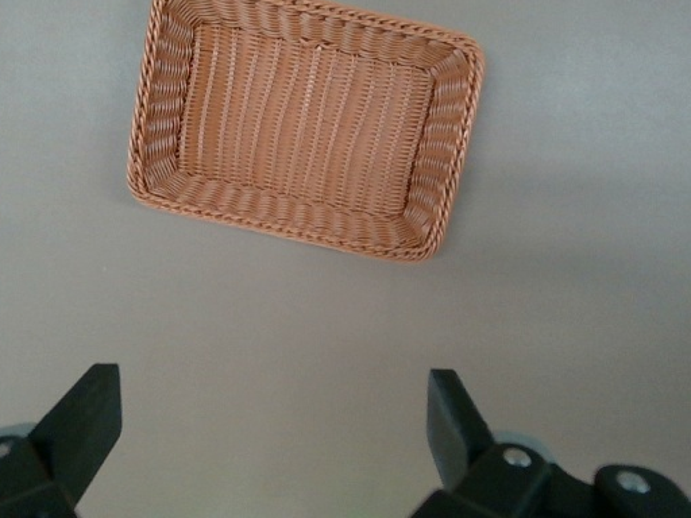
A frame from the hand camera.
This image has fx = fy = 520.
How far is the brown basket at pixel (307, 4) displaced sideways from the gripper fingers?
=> right 0.9 centimetres
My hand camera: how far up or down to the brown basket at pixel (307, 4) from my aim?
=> up 22.7 centimetres
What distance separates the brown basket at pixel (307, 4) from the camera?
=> 52.8 centimetres
